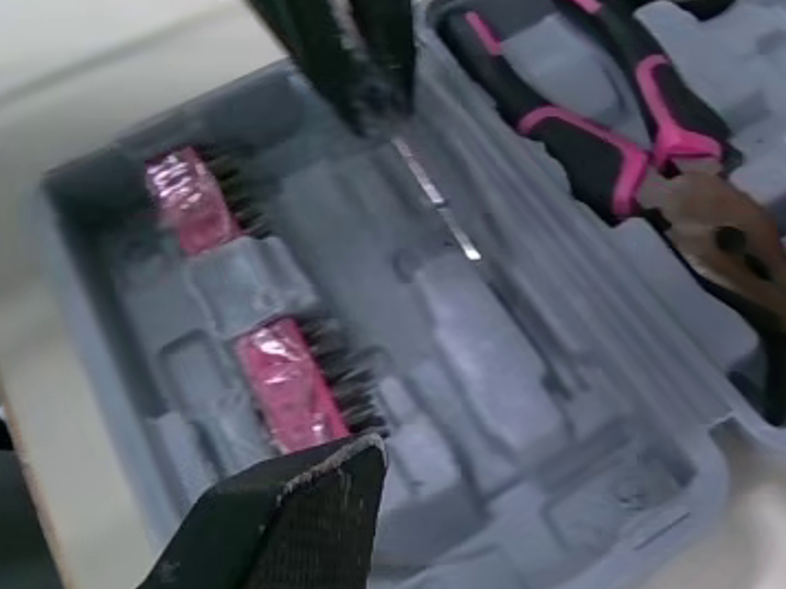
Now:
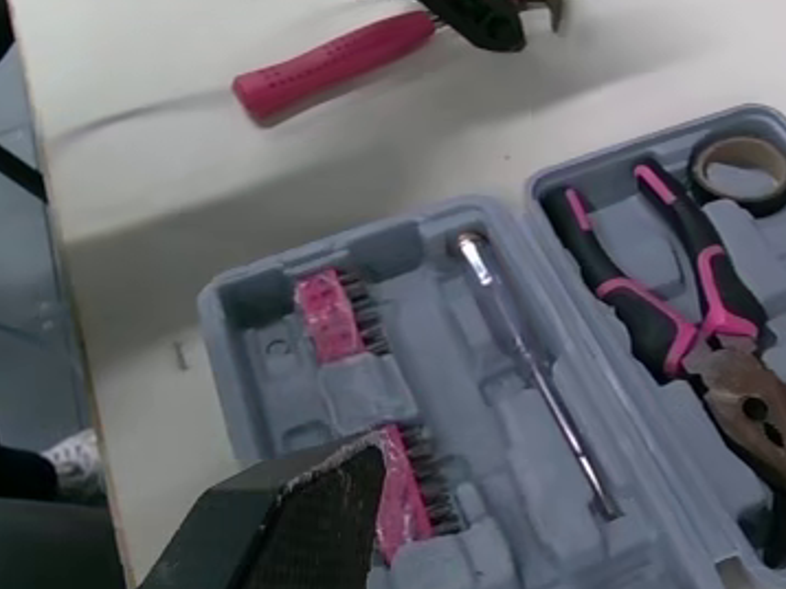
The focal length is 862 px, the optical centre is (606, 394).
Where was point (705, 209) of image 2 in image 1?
[638, 15]
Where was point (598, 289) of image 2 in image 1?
[520, 124]
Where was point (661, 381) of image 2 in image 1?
[613, 222]
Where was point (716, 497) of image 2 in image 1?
[698, 351]
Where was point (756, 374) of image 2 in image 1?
[726, 199]
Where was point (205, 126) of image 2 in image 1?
[14, 0]
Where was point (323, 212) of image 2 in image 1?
[175, 83]
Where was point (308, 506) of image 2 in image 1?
on the gripper
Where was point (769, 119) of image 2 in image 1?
out of view
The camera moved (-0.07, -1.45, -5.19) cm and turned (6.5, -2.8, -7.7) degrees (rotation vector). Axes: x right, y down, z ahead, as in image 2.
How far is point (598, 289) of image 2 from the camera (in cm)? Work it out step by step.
Match in image 1: (520, 124)
Lens distortion: small
Corrected for the turn = (520, 124) rotated by (-6.5, 2.8, 7.7) degrees = (593, 223)
Shift in y = 223 − 289 = -66 px
Pixels from centre = 223 − 394 = -171 px
Depth = (focal length × move down − pixels from centre × move ahead) ÷ shift = (862 × (-1.45) − (-171) × (-5.19)) ÷ (-66) = (-1249.9 − 887.49) ÷ (-66) = -2137.39 ÷ (-66) = 32.4 cm
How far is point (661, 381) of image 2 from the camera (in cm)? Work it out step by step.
Match in image 1: (613, 222)
Lens distortion: small
Corrected for the turn = (613, 222) rotated by (-6.5, 2.8, 7.7) degrees = (671, 327)
Shift in y = 327 − 381 = -54 px
Pixels from centre = 327 − 394 = -67 px
Depth = (focal length × move down − pixels from centre × move ahead) ÷ shift = (862 × (-1.45) − (-67) × (-5.19)) ÷ (-54) = (-1249.9 − 347.73) ÷ (-54) = -1597.63 ÷ (-54) = 29.6 cm
